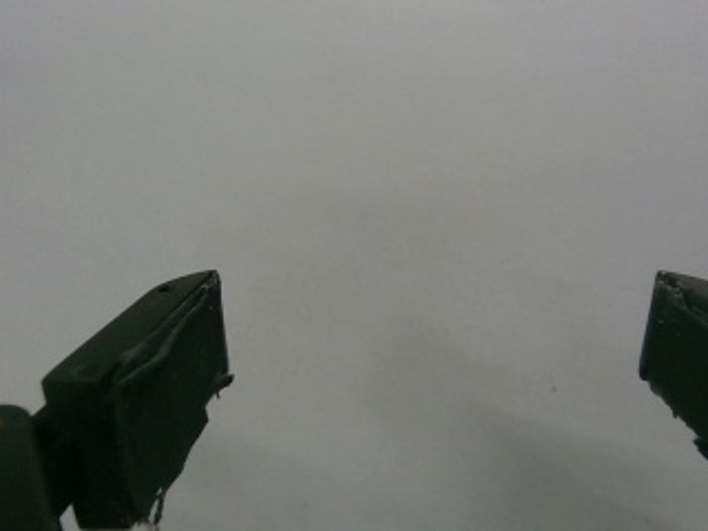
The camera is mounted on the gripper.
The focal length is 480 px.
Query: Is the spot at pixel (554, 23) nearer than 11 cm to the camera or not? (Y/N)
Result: N
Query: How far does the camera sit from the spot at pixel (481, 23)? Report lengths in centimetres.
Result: 25.0 cm
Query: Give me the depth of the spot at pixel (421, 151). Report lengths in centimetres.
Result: 19.5 cm
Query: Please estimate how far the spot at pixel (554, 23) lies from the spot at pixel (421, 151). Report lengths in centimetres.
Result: 12.1 cm
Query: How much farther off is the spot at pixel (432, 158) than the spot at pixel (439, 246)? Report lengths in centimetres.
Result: 2.6 cm
